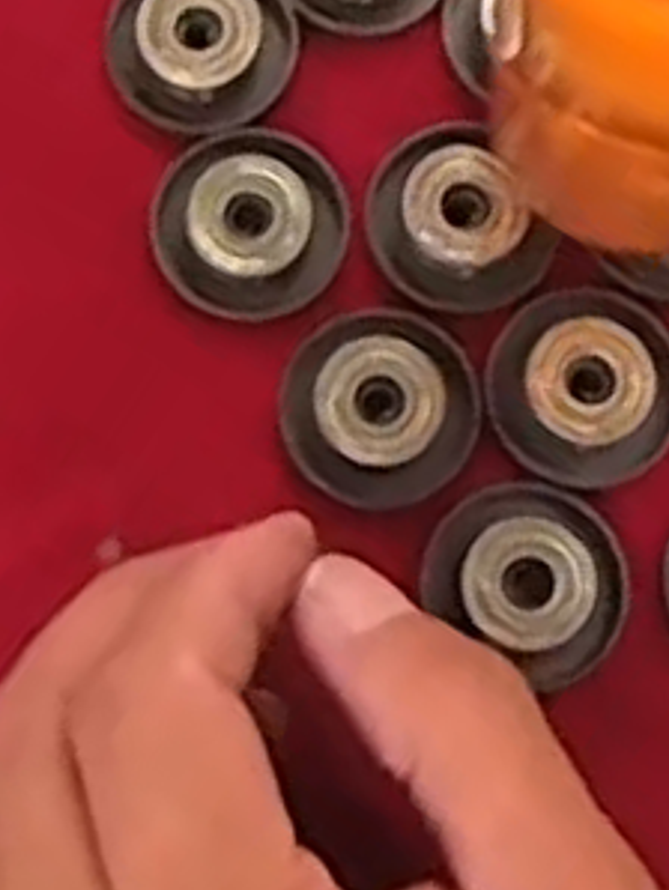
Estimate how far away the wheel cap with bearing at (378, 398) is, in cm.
29.4
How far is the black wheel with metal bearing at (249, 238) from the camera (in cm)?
30.5
